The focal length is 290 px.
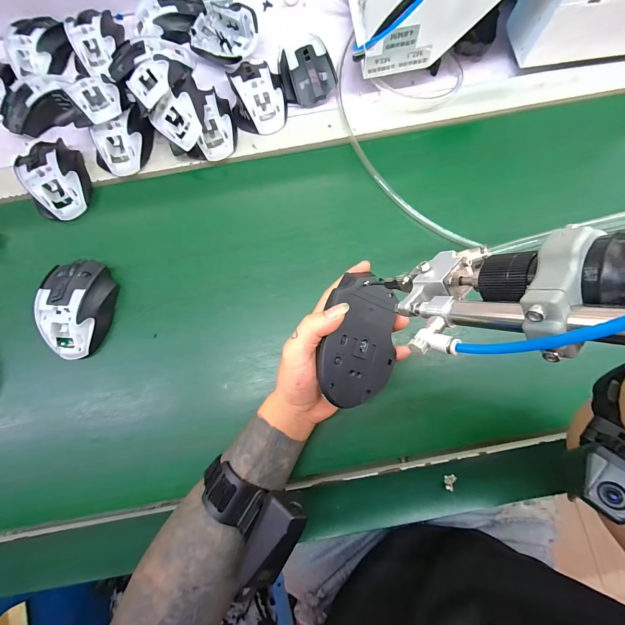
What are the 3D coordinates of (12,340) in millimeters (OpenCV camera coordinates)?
(-365, 34, 355)

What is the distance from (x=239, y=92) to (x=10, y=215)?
13.32 inches

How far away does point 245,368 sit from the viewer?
364 millimetres

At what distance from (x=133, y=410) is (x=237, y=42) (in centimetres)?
50.9

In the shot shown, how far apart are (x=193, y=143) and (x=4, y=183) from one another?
283 mm

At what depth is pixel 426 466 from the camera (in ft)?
0.999

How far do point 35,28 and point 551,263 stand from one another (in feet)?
2.259

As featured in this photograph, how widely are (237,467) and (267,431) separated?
39 mm

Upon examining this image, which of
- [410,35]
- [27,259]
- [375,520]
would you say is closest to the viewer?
[375,520]

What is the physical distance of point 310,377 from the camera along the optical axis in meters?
0.241

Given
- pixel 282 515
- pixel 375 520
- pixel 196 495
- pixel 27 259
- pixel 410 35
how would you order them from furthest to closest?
1. pixel 27 259
2. pixel 410 35
3. pixel 375 520
4. pixel 196 495
5. pixel 282 515

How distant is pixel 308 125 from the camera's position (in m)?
0.399

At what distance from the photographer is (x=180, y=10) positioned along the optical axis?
42.7cm

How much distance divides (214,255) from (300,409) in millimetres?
222

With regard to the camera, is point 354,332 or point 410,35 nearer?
point 354,332

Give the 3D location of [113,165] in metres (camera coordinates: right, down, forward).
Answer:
(-0.263, -0.194, 0.386)

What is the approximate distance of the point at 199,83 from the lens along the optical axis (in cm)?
42.1

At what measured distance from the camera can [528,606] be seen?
0.729 feet

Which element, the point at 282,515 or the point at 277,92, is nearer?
the point at 282,515

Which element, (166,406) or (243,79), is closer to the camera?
(166,406)

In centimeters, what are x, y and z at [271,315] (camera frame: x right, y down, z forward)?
(-5.1, 0.4, 36.5)

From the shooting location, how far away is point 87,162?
1.335ft

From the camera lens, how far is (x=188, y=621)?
223 mm
